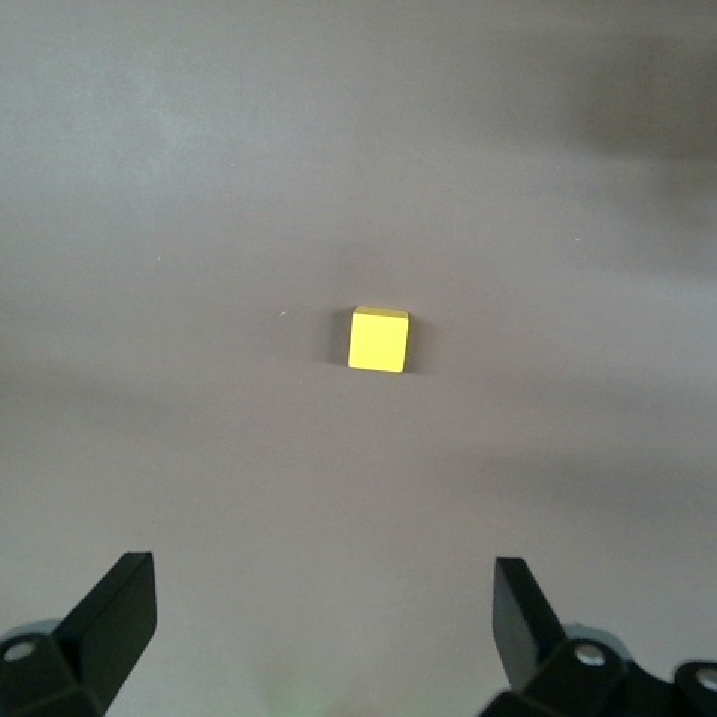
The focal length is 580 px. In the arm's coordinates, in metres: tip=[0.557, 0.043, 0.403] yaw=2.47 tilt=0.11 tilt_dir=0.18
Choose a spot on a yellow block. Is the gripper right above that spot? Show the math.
Yellow block: pixel (380, 329)
Going straight down, the gripper lands at: (380, 349)
Gap right in the picture ≈ 0.001 m
Gap up in the picture ≈ 0.018 m
Picture right, in the arm's axes = (cos(yaw), sin(yaw)) = (cos(2.47), sin(2.47)) = (-0.783, 0.622)
Picture up, in the arm's axes = (-sin(yaw), cos(yaw)) = (-0.622, -0.783)
Move = gap right × picture right + gap up × picture up = 0.001 × (-0.783, 0.622) + 0.018 × (-0.622, -0.783) = (-0.012, -0.013) m
Target = tip + move = (0.557, 0.043) + (-0.012, -0.013) = (0.545, 0.030) m
Length of the move = √((-0.012)² + (-0.013)²) = 0.018 m
Lined up (within 0.02 m)? 0.018 < 0.02, so yes
